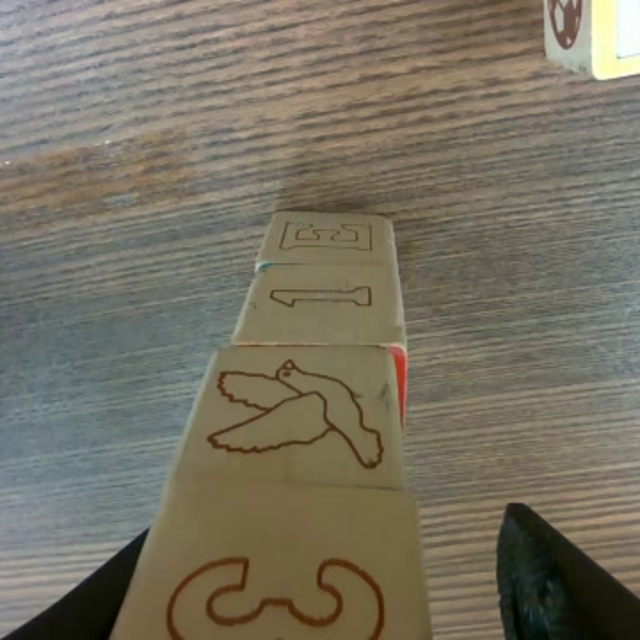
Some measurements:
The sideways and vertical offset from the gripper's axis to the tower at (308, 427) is 0.6 cm to the left and 2.5 cm up.
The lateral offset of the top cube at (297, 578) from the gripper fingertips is 0.5 cm to the left.
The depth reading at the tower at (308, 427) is 7.9 cm.
